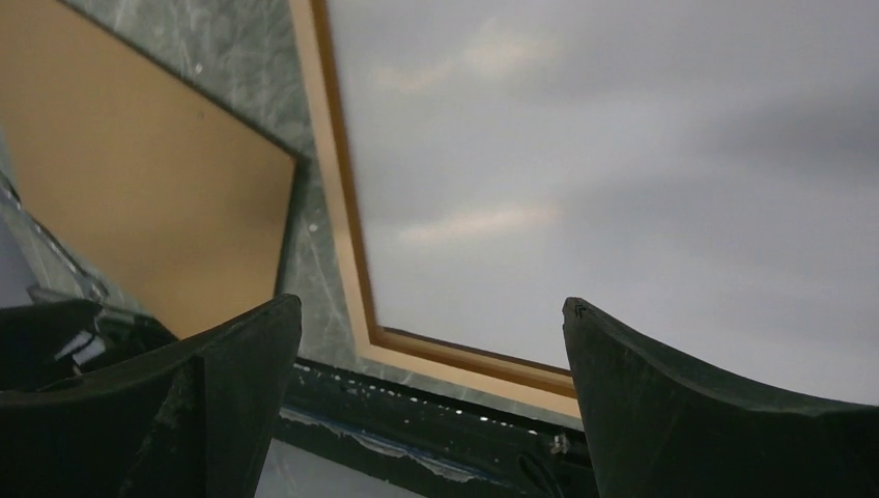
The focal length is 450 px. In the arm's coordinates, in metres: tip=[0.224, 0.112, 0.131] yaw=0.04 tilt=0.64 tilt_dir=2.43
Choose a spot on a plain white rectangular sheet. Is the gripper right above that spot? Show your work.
Plain white rectangular sheet: at (615, 150)
Going straight down, the gripper lands at: (544, 195)
Error right in the picture ≈ 0.033 m
Error up in the picture ≈ 0.029 m
Picture right, in the arm's axes = (cos(yaw), sin(yaw)) = (cos(0.04), sin(0.04)) = (0.999, 0.040)
Picture up, in the arm's axes = (-sin(yaw), cos(yaw)) = (-0.040, 0.999)
Move = error right · picture right + error up · picture up = 0.033 · (0.999, 0.040) + 0.029 · (-0.040, 0.999) = (0.032, 0.030) m
Goal = tip + move = (0.224, 0.112) + (0.032, 0.030) = (0.256, 0.142) m
Length of the move = √(0.032² + 0.030²) = 0.044 m
Lined up (within 0.02 m)? 0.044 ≥ 0.02, so no
